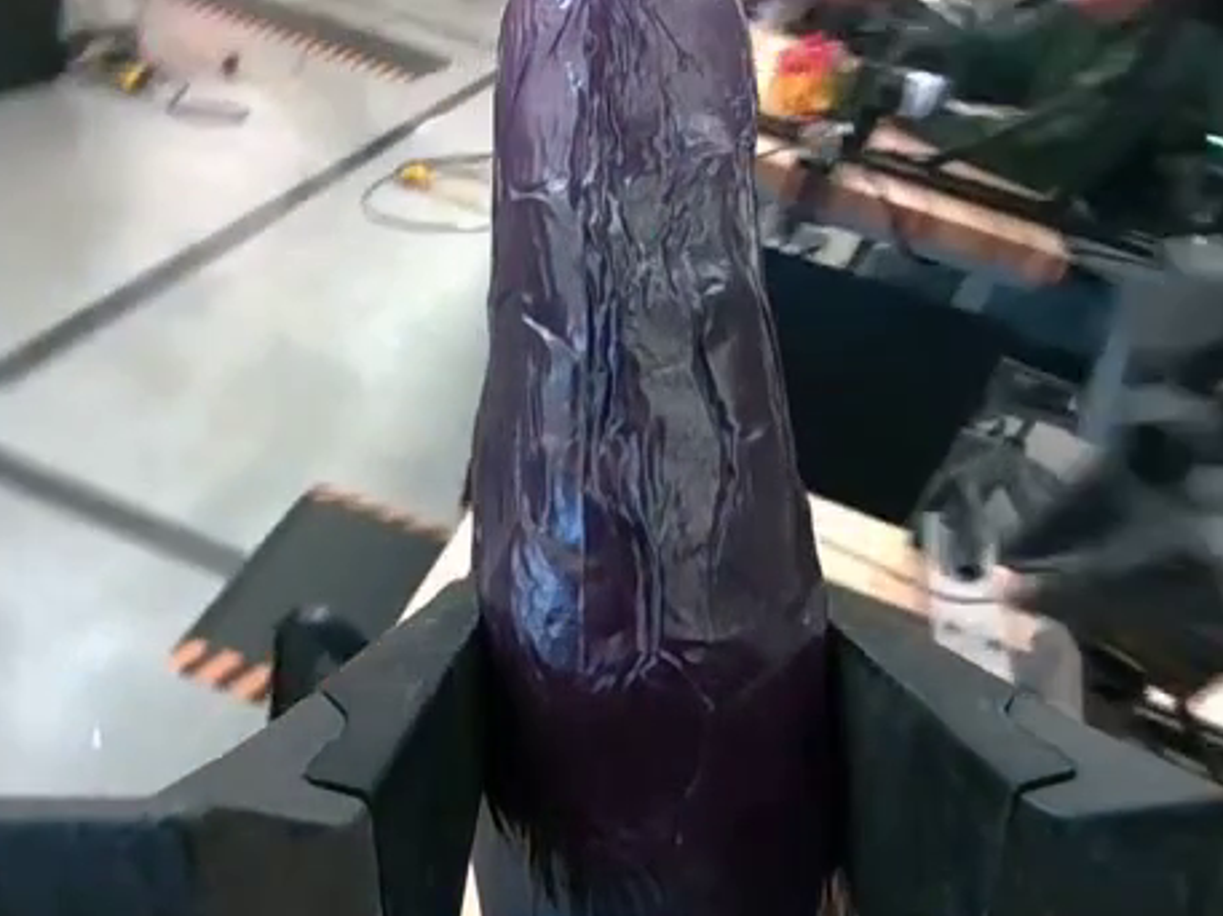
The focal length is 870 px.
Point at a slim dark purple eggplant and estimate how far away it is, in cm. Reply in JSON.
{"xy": [646, 539], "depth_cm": 8.2}
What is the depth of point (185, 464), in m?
1.75
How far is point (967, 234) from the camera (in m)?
1.34
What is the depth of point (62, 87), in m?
2.93
